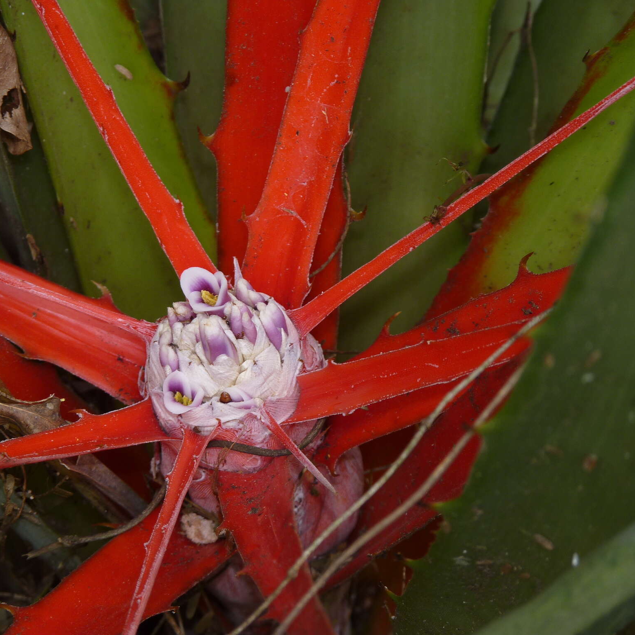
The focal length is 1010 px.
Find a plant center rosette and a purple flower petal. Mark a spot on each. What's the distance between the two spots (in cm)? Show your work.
Plant center rosette: at (242, 404), depth ≈ 38.9 cm
Purple flower petal: at (205, 290), depth ≈ 41.2 cm
Difference in the image plane ≈ 4.7 cm
Depth difference = 41.2 - 38.9 = 2.3 cm
Distance = √(difference in the image plane² + depth difference²) = √(4.7² + 2.3²) = 5.2 cm
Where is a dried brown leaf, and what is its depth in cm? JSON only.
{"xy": [4, 412], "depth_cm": 42.2}
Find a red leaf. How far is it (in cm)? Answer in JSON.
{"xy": [31, 307], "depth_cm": 43.7}
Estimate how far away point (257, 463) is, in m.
0.403
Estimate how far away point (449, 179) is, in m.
0.484
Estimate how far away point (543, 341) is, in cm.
28.7
